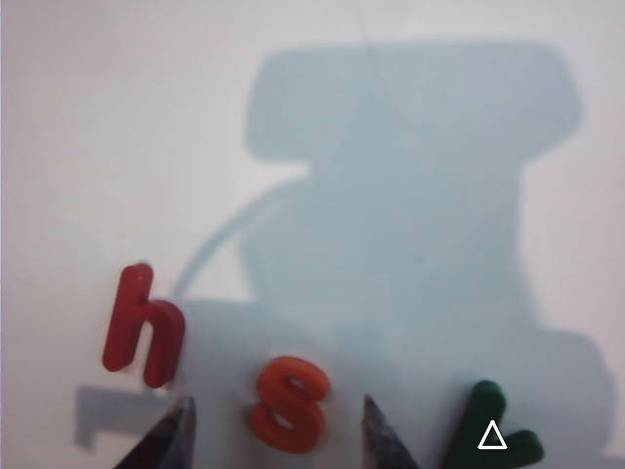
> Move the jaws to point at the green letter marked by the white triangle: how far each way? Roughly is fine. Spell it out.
Right by five centimetres and down by two centimetres
